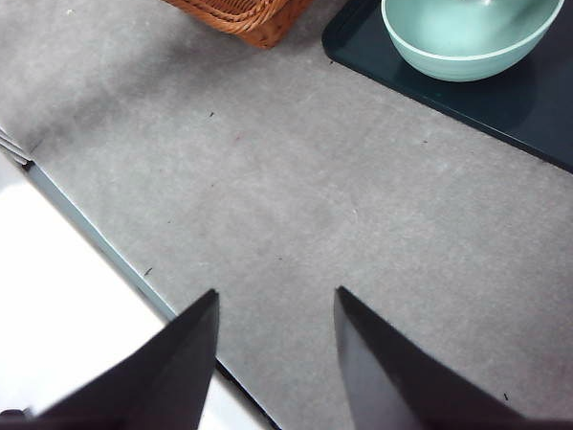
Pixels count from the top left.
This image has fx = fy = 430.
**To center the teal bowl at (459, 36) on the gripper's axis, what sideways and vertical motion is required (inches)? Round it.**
Right 6 in; up 3 in

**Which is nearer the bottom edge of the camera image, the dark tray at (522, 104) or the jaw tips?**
The jaw tips

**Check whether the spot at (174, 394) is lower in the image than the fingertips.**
Yes

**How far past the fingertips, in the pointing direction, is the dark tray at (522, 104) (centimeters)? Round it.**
22 cm

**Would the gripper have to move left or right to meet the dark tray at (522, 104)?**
Right

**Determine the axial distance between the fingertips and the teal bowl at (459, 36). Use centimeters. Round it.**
28 cm

